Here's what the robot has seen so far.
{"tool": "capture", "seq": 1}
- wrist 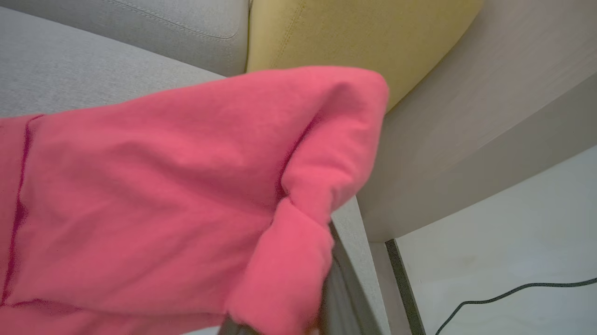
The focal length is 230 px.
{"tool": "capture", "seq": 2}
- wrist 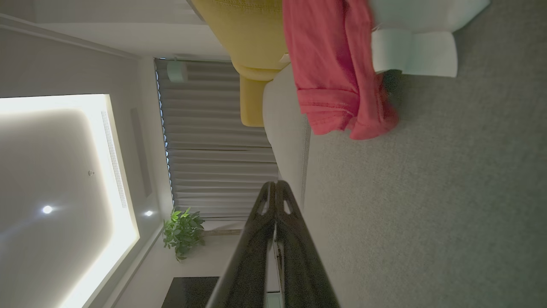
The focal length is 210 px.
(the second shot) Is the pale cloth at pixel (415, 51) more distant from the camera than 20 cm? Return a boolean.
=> False
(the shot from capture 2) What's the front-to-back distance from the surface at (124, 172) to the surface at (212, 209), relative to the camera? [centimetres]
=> 120.6 cm
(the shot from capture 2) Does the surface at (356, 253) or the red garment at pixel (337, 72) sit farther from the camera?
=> The surface at (356, 253)
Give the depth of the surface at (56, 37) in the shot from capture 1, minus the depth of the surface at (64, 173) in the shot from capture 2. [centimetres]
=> -205.5 cm
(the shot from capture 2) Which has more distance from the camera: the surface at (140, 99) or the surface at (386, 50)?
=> The surface at (140, 99)
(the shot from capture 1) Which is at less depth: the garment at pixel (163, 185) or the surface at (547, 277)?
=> The garment at pixel (163, 185)
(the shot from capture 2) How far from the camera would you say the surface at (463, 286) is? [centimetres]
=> 11.6 cm
